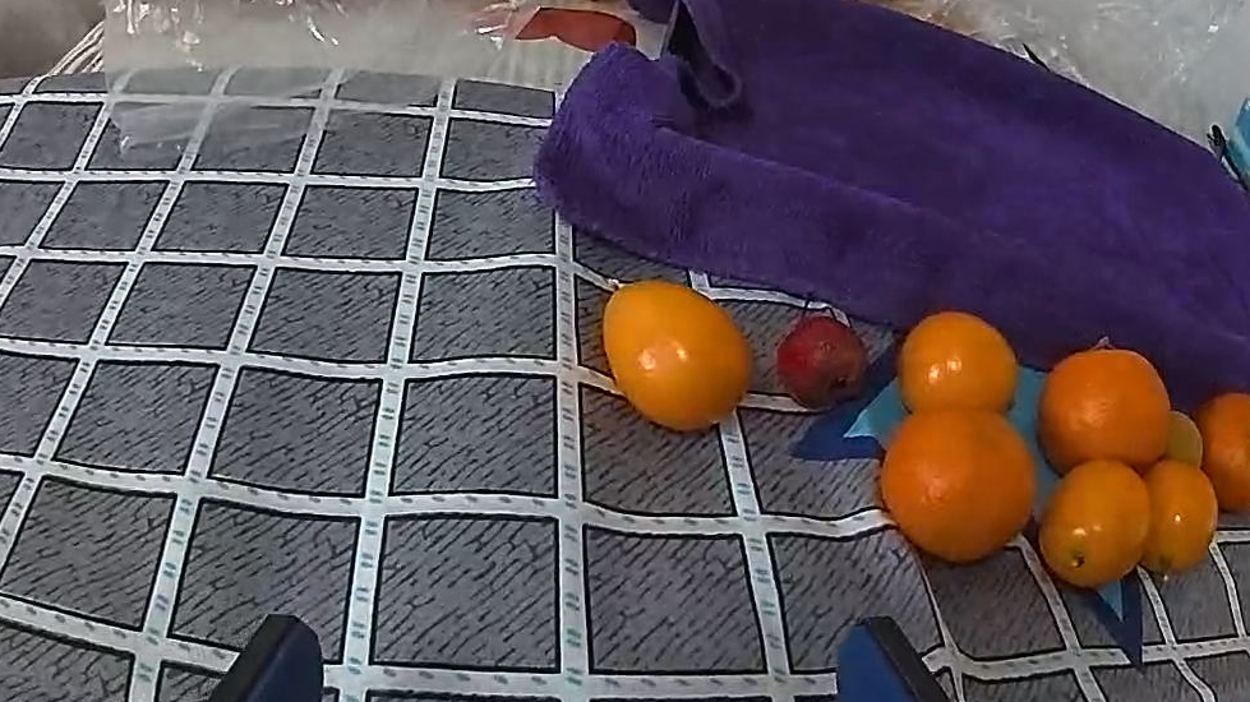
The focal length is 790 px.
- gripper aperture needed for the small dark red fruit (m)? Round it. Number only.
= 0.02
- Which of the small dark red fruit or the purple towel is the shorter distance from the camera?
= small dark red fruit
